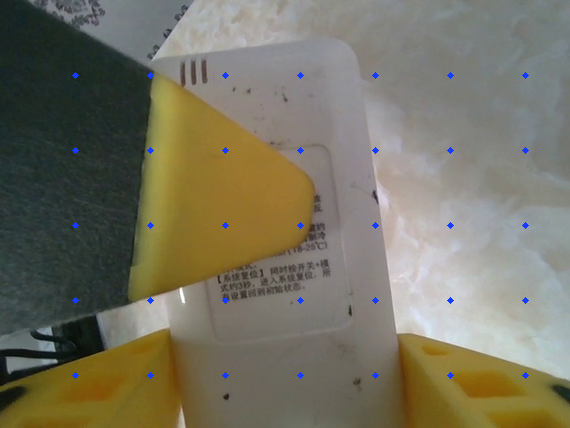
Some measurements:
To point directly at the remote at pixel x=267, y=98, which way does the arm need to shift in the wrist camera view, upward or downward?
Up, in the image.
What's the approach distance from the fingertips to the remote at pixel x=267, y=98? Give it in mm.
Estimated 17 mm.
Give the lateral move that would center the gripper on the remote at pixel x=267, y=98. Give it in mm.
About 5 mm left.
